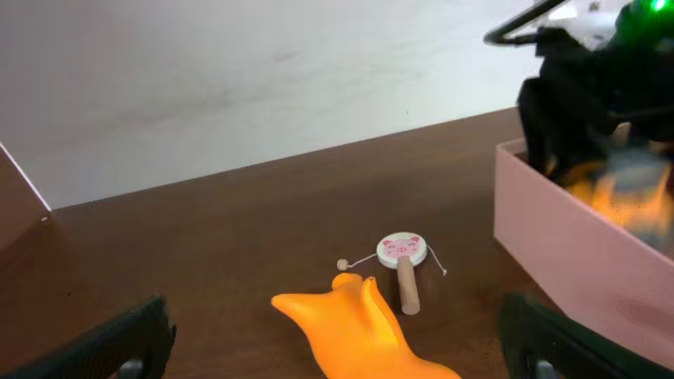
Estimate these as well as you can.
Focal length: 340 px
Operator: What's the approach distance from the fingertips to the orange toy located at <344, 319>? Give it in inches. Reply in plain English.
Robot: 3.7 inches along the approach axis.
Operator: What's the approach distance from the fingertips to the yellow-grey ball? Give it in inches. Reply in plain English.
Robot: 8.4 inches along the approach axis.
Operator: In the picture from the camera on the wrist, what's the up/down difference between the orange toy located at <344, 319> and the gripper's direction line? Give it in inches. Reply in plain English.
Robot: Jog 4.0 inches down.
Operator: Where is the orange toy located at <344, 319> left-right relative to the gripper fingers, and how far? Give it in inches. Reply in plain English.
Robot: That's 0.2 inches to the right.
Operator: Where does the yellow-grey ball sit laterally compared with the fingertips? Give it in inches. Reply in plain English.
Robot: That's 0.2 inches to the right.
